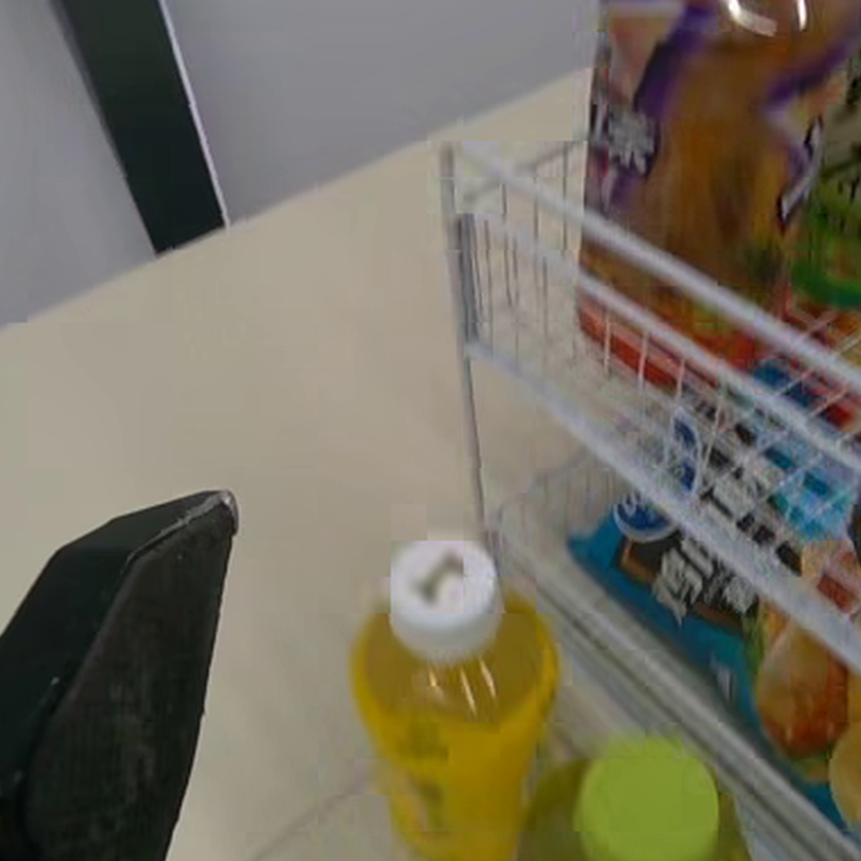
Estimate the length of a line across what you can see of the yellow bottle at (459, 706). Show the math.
True size ≈ 5.8 cm
Endpoints: (353, 679), (544, 728)
Size in the image = √((544 − 353)² + (728 − 679)²) = 197 px
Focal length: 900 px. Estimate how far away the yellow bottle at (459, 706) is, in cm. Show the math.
Distance = focal length × true size ÷ size in the image = 900 × 5.8 ÷ 197 = 26.5 cm
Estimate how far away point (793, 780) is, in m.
0.317
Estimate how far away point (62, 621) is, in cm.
6.9
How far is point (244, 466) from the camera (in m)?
0.460
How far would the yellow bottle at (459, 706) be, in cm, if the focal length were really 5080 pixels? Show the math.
Distance = focal length × true size ÷ size in the image = 5080 × 5.8 ÷ 197 = 149.6 cm
